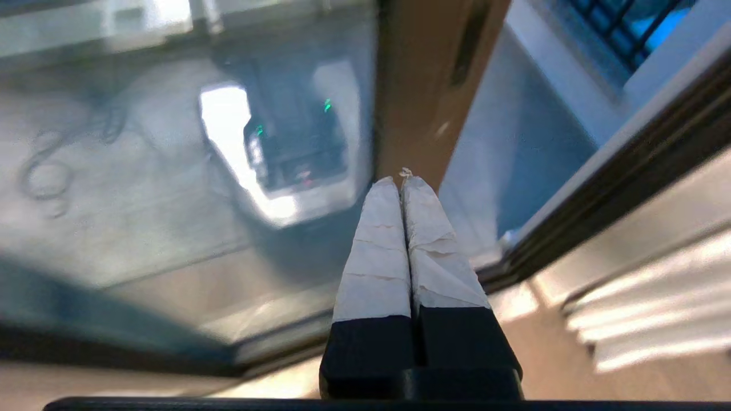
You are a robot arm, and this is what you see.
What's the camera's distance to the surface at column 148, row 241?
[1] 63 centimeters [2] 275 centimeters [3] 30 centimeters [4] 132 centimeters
4
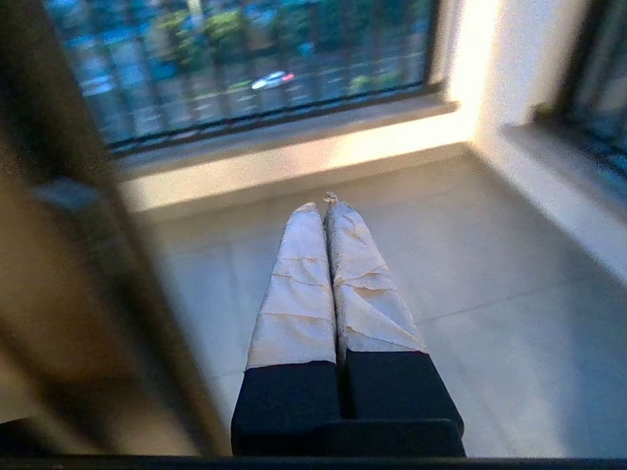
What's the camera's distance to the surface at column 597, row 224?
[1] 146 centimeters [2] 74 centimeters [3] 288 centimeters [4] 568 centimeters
1
